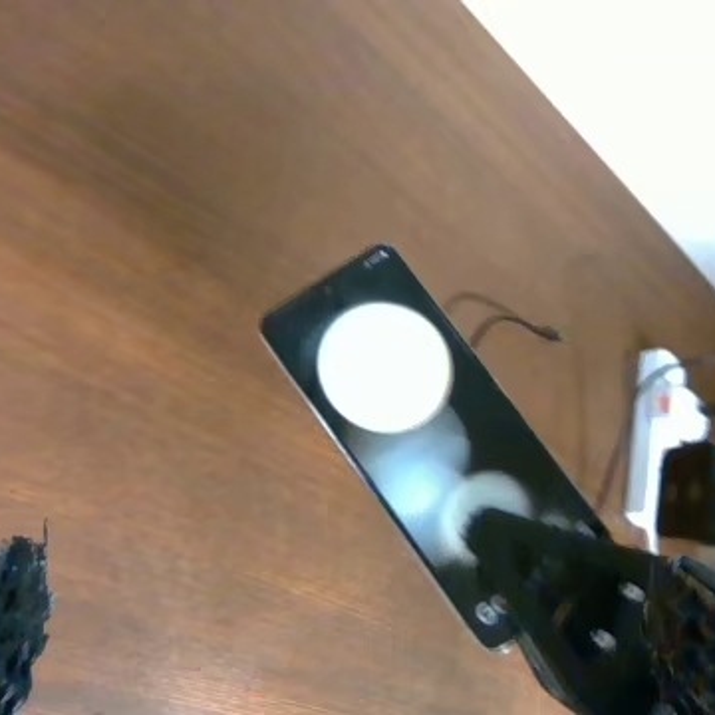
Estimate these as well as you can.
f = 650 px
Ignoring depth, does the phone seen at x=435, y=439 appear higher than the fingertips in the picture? Yes.
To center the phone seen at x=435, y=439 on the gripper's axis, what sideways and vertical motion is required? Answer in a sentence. You'd move 3 cm to the right and 7 cm down.
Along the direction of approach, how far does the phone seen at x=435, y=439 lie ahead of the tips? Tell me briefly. Roughly 15 cm ahead of the tips.
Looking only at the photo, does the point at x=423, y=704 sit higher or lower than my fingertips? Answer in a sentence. The point at x=423, y=704 is lower in the photo.
